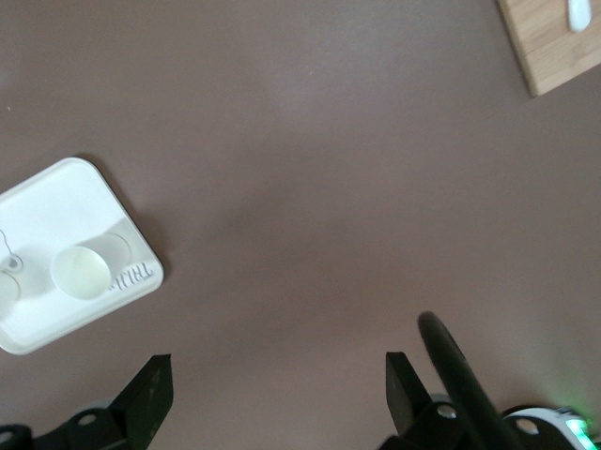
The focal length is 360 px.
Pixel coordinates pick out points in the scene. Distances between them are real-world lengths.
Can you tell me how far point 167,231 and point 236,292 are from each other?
0.449ft

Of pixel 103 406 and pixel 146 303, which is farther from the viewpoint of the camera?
pixel 103 406

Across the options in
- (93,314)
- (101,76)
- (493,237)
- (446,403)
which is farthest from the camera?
(93,314)

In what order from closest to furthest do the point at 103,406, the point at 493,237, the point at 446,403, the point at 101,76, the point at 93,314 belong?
the point at 446,403 → the point at 101,76 → the point at 493,237 → the point at 93,314 → the point at 103,406

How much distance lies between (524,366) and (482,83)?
1.505 ft

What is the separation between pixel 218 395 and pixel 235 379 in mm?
46

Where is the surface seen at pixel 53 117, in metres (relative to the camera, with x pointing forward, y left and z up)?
(0.479, 0.333, 0.145)

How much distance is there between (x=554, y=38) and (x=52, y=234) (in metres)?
0.721

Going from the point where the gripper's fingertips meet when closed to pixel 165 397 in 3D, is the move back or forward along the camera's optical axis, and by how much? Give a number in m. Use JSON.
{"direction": "back", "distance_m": 0.021}

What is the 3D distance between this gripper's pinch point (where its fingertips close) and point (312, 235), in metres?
0.371

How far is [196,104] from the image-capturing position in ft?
1.562

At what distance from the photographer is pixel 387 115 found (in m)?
0.481

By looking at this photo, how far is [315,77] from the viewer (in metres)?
0.467

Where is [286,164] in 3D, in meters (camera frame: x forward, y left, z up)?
(0.500, 0.022, 0.085)

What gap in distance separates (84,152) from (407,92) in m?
0.441

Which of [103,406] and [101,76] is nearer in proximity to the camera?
[101,76]

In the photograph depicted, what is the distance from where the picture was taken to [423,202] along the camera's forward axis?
0.516m

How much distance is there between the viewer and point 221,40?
453 millimetres

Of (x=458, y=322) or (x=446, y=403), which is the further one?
(x=458, y=322)

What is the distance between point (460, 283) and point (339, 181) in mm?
247

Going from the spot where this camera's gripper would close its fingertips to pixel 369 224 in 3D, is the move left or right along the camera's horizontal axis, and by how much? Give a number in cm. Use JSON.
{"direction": "right", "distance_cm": 10.7}

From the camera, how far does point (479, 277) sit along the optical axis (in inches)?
21.67

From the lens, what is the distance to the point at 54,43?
1.485ft

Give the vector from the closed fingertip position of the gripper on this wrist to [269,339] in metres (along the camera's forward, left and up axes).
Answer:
(0.420, 0.042, -0.123)

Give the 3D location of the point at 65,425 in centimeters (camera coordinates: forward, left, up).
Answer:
(10.2, 6.8, -5.7)

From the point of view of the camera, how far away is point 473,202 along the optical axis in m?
0.516

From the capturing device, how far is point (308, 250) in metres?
0.538
